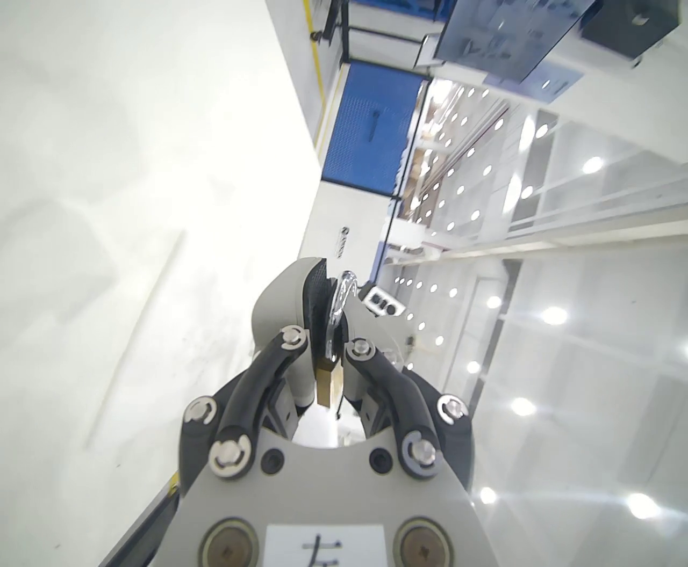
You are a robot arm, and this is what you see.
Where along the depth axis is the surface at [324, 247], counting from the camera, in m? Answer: 3.279 meters
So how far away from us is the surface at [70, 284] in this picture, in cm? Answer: 14.2 centimeters
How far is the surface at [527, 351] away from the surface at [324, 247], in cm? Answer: 341.2 centimeters
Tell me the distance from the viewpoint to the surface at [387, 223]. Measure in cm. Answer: 328.9 centimeters
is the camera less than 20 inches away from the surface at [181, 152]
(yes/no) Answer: Yes
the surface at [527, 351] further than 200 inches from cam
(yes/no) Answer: No
